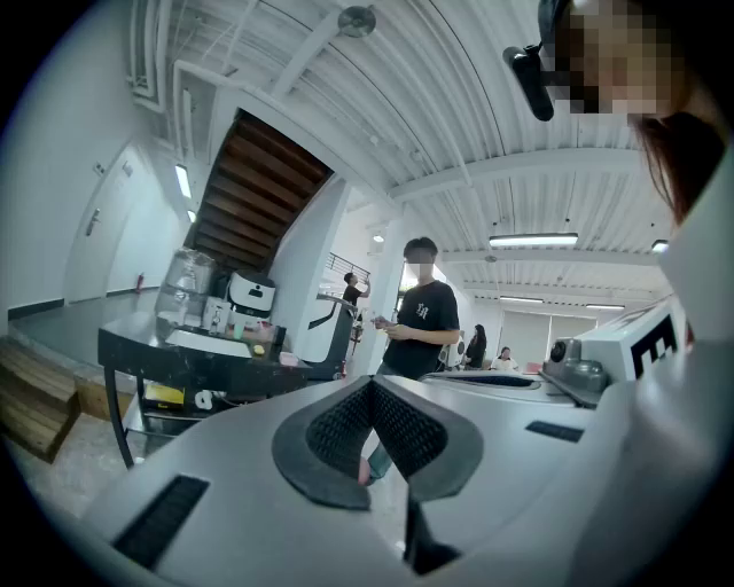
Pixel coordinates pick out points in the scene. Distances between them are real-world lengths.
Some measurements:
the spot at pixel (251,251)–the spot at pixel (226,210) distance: 82 cm
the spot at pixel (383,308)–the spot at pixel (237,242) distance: 247 cm
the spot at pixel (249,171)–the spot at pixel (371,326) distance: 241 cm
